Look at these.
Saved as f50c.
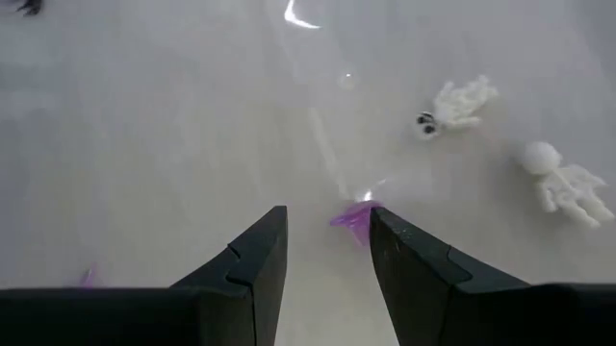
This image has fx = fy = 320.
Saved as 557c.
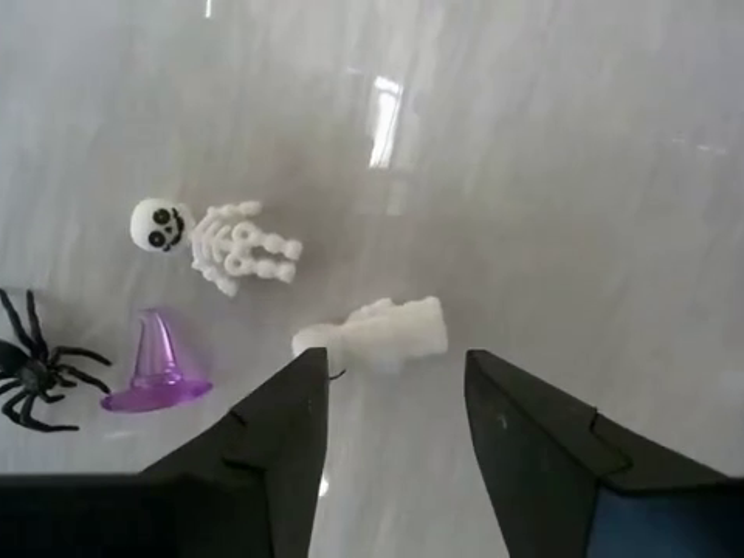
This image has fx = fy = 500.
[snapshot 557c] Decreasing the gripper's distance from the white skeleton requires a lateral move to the left.
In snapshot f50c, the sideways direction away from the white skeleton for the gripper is left.
